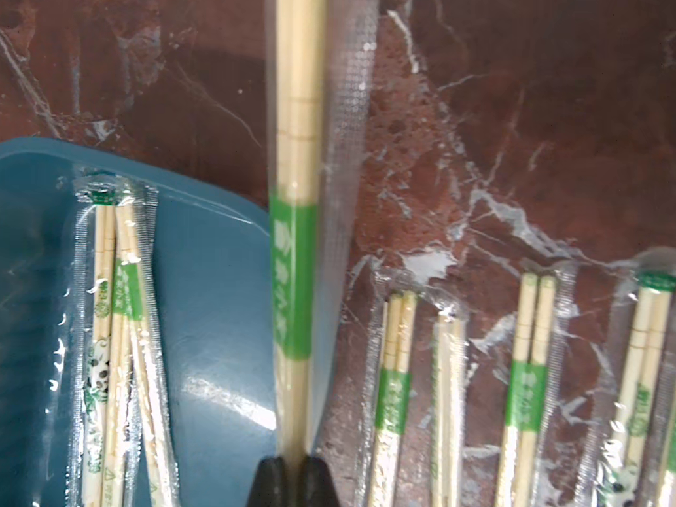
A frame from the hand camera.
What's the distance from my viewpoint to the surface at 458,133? The surface at 458,133 sits about 19.1 centimetres away.
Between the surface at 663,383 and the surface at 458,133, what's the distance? Somewhere around 12.1 centimetres.
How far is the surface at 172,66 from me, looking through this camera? About 20.4 centimetres from the camera.
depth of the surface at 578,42 The camera is 18.0 centimetres from the surface at 578,42.
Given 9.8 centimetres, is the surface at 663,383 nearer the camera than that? No.
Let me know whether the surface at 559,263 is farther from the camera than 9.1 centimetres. Yes.
